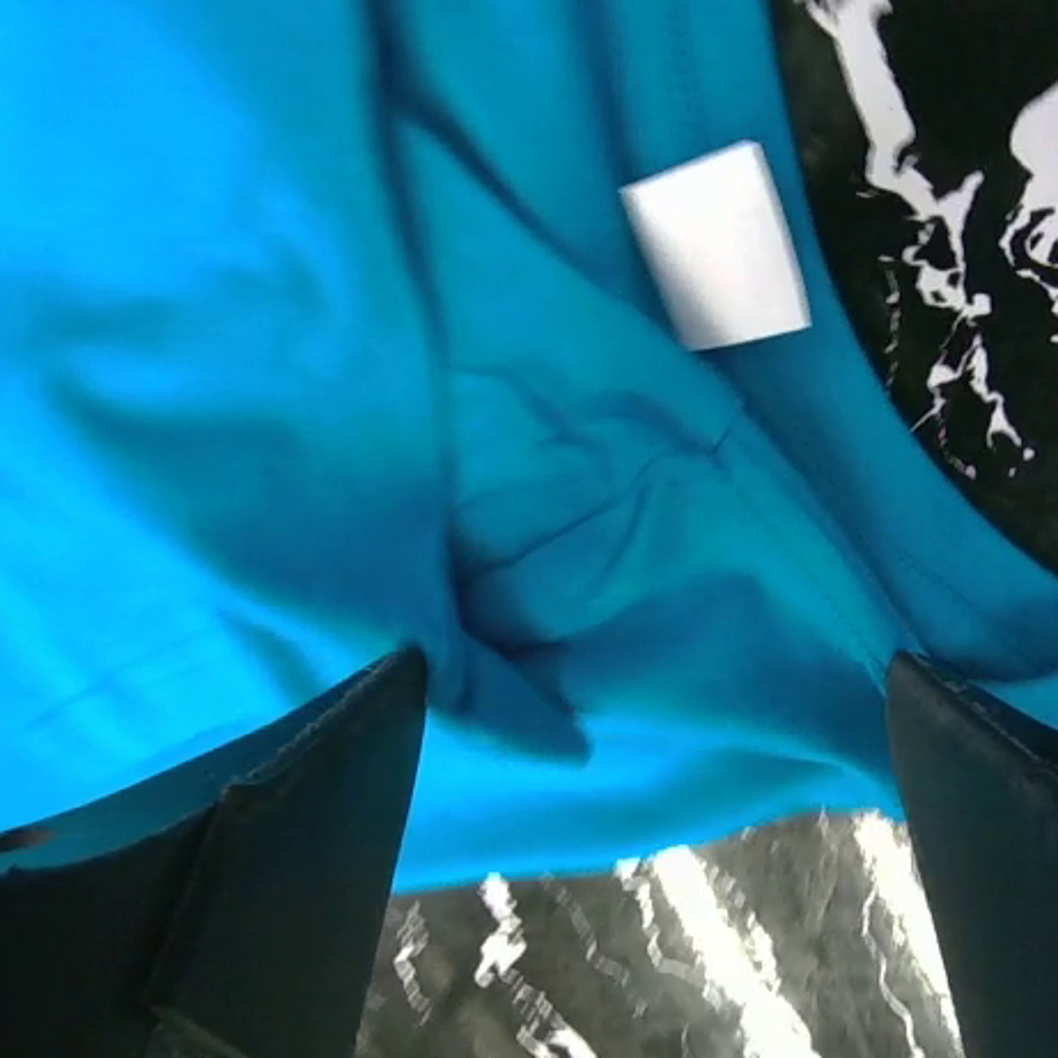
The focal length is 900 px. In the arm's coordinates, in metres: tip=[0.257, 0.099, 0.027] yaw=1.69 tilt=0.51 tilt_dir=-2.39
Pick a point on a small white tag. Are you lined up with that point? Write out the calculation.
Small white tag: pixel (708, 219)
Going straight down, the gripper lands at: (668, 650)
Error right in the picture ≈ 0.004 m
Error up in the picture ≈ 0.071 m
Picture right, in the arm's axes = (cos(yaw), sin(yaw)) = (cos(1.69), sin(1.69)) = (-0.119, 0.993)
Picture up, in the arm's axes = (-sin(yaw), cos(yaw)) = (-0.993, -0.119)
Move = error right × picture right + error up × picture up = 0.004 × (-0.119, 0.993) + 0.071 × (-0.993, -0.119) = (-0.071, -0.004) m
Target = tip + move = (0.257, 0.099) + (-0.071, -0.004) = (0.186, 0.095) m
Length of the move = √((-0.071)² + (-0.004)²) = 0.071 m
Lined up (within 0.02 m)? 0.071 ≥ 0.02, so no
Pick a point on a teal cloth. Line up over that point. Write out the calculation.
Teal cloth: pixel (310, 384)
Going straight down, the gripper lands at: (668, 650)
Error right in the picture ≈ -0.060 m
Error up in the picture ≈ 0.044 m
Picture right, in the arm's axes = (cos(yaw), sin(yaw)) = (cos(1.69), sin(1.69)) = (-0.119, 0.993)
Picture up, in the arm's axes = (-sin(yaw), cos(yaw)) = (-0.993, -0.119)
Move = error right × picture right + error up × picture up = -0.060 × (-0.119, 0.993) + 0.044 × (-0.993, -0.119) = (-0.037, -0.065) m
Target = tip + move = (0.257, 0.099) + (-0.037, -0.065) = (0.220, 0.034) m
Length of the move = √((-0.037)² + (-0.065)²) = 0.075 m
Lined up before moving (within 0.02 m)? 0.075 ≥ 0.02, so no
